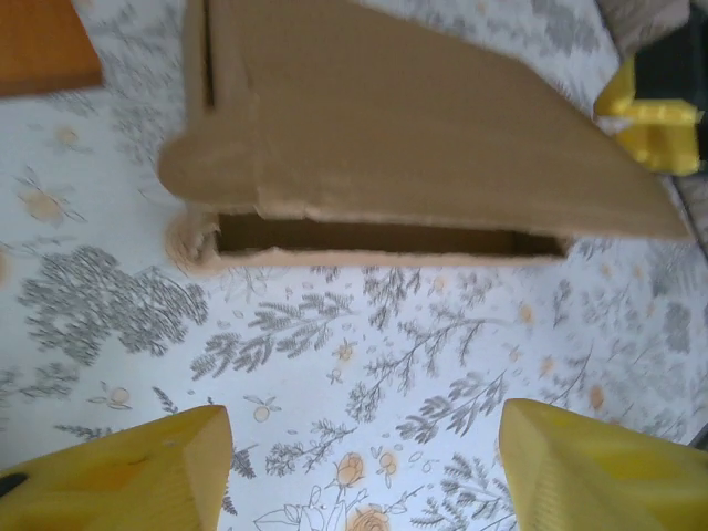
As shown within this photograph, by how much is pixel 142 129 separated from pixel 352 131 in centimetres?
15.5

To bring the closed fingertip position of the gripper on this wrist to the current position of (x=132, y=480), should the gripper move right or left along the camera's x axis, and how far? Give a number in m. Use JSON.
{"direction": "left", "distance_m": 0.036}

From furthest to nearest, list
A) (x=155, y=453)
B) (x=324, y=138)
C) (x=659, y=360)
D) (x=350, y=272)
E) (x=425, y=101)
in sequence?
(x=659, y=360) > (x=350, y=272) > (x=425, y=101) > (x=324, y=138) > (x=155, y=453)

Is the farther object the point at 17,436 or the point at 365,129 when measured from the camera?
the point at 17,436

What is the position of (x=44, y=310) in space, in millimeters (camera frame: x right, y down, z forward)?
(-152, 21, 207)

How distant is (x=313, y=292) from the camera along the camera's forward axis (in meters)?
0.28

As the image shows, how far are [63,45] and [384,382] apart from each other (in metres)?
0.27

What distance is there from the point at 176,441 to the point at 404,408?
233 millimetres

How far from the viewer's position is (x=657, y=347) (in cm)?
45.1

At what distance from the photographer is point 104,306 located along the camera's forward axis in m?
0.22

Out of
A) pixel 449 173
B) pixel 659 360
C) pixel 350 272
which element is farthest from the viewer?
pixel 659 360

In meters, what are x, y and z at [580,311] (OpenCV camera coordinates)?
(0.210, 0.043, 0.404)

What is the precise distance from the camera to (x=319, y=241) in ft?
0.93

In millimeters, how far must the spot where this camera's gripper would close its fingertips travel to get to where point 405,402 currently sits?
206

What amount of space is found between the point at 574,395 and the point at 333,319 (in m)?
0.24

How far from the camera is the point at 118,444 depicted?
0.241 feet

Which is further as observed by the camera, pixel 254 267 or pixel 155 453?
pixel 254 267

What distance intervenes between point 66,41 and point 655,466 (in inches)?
11.67

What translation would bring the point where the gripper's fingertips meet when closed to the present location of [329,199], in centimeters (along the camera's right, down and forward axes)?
(-1.1, -5.6, 4.7)

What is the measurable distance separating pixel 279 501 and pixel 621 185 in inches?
10.46

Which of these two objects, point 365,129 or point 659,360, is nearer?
point 365,129

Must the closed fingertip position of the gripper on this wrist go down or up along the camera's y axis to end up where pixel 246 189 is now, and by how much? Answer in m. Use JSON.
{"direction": "up", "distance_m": 0.058}

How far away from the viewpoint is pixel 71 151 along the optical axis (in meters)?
0.23

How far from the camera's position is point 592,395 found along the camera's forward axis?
1.256 ft

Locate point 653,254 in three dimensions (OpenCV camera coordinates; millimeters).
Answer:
(343, -13, 496)

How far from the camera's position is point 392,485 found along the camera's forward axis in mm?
270

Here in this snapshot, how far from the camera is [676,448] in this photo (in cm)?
6.8
